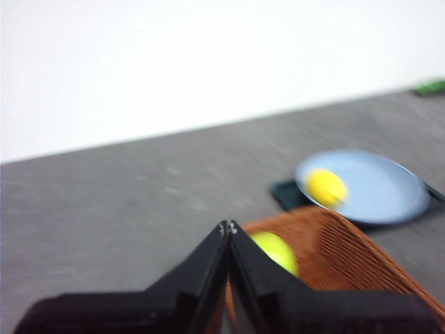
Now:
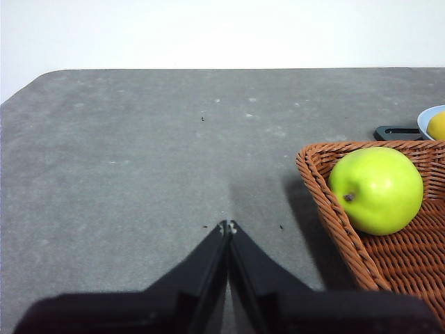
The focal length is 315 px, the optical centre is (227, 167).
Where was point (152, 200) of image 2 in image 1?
hidden
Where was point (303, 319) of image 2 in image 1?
on the gripper
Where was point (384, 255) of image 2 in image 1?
hidden
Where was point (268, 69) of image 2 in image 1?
[184, 132]
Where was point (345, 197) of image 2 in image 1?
hidden
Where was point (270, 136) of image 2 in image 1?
[190, 210]
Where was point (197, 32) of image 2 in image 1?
[112, 112]
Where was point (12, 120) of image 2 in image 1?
out of view
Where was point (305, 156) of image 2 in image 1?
hidden
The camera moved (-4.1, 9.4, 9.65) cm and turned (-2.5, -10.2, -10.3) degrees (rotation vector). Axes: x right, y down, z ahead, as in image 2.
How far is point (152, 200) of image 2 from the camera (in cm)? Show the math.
Match in image 1: hidden, so can't triangulate
Estimated depth ≈ 33.6 cm
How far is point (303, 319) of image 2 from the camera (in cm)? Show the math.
Match in image 1: it moves with the camera, so can't triangulate
Estimated depth ≈ 5.2 cm
